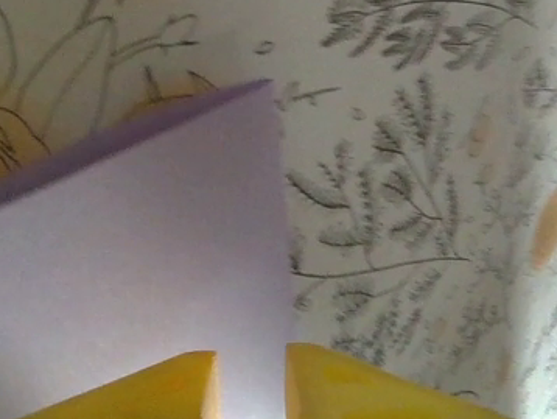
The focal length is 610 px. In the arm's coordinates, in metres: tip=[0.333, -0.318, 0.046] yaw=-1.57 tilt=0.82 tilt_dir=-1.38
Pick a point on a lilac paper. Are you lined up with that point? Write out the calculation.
Lilac paper: pixel (131, 253)
Going straight down, the gripper lands at: (175, 328)
Offset right in the image: about -0.009 m
Offset up in the image: about 0.019 m
Image right, in the arm's axes = (cos(yaw), sin(yaw)) = (cos(-1.57), sin(-1.57)) = (0.001, -1.000)
Image up, in the arm's axes = (-sin(yaw), cos(yaw)) = (1.000, 0.001)
Move = offset right * image right + offset up * image up = -0.009 * (0.001, -1.000) + 0.019 * (1.000, 0.001) = (0.019, 0.009) m
Target = tip + move = (0.333, -0.318) + (0.019, 0.009) = (0.352, -0.309) m
Length of the move = sqrt(0.019^2 + 0.009^2) = 0.021 m
Lined up (within 0.02 m)? 0.021 >= 0.02, so no
